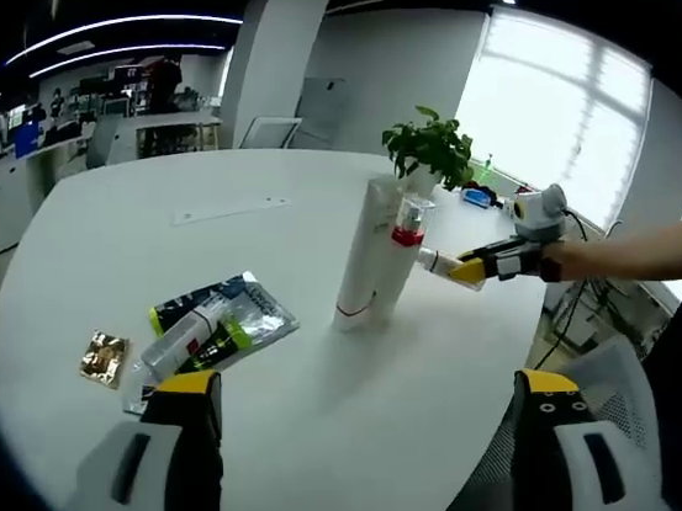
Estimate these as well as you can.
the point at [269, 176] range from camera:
74.6 cm
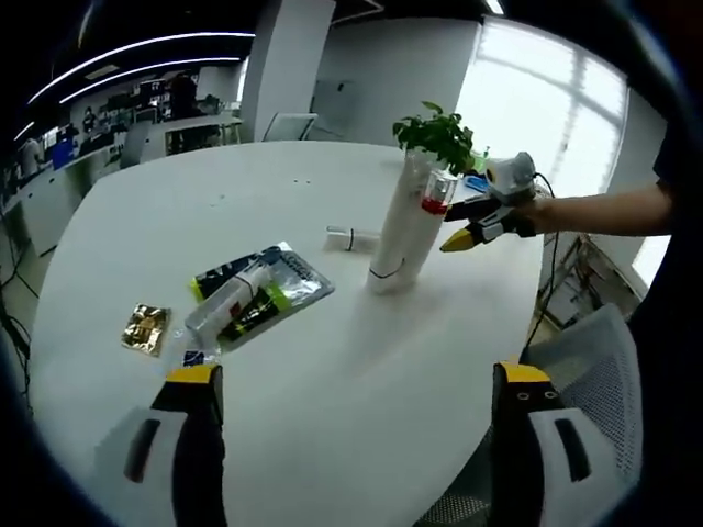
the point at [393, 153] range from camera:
127.5 cm
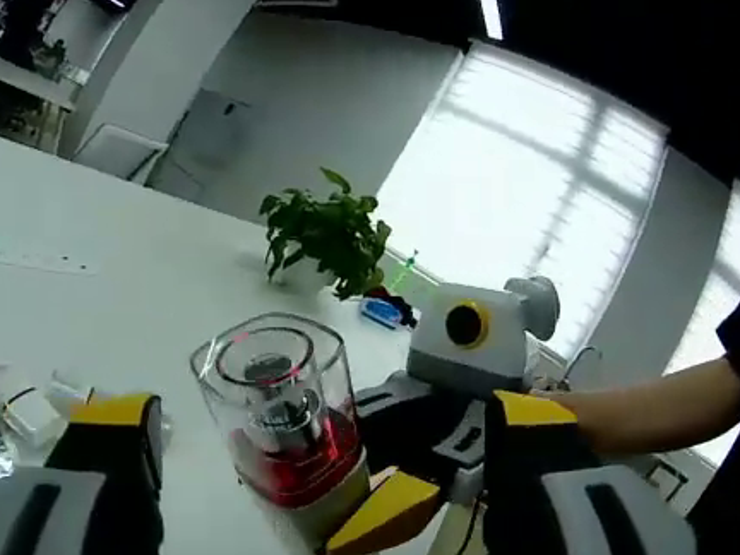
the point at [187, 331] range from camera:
48.8 cm
